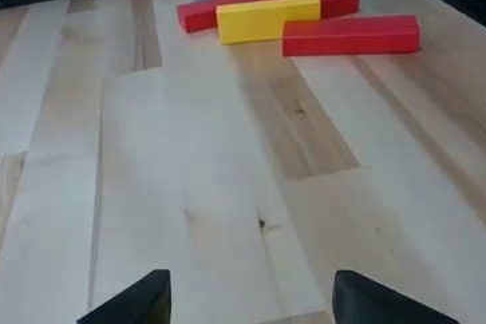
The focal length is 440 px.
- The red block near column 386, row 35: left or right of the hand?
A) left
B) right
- B
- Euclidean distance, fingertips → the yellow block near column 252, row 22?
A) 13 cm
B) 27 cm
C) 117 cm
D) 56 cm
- B
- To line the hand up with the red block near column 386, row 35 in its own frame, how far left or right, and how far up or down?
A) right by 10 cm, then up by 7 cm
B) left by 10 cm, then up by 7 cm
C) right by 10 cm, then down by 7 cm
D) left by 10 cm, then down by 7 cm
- A
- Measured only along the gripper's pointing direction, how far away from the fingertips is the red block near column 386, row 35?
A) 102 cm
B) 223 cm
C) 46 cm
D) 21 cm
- D
